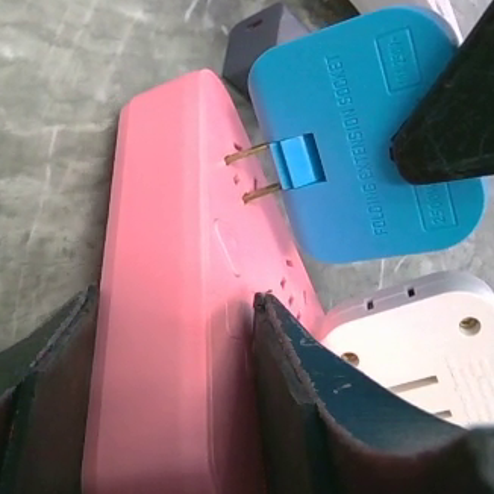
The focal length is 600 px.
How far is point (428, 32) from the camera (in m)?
0.14
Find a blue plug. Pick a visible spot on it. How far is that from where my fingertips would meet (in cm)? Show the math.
Where the fingertips would meet: at (180, 304), depth ≈ 14.9 cm
Blue plug: at (332, 93), depth ≈ 15.6 cm
Forward = object depth − fingertip depth = 15.6 − 14.9 = 0.7 cm
Right of the fingertips ≈ 4.0 cm
Down from the fingertips ≈ -5.5 cm
Total distance = √(forward² + right² + down²) = √(0.7² + 4.0² + (-5.5)²) = 6.8 cm
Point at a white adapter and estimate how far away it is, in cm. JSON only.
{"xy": [434, 337], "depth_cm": 17.0}
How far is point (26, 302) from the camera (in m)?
0.16
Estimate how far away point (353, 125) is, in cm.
15.6
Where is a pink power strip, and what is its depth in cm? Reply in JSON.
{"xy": [173, 465], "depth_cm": 11.1}
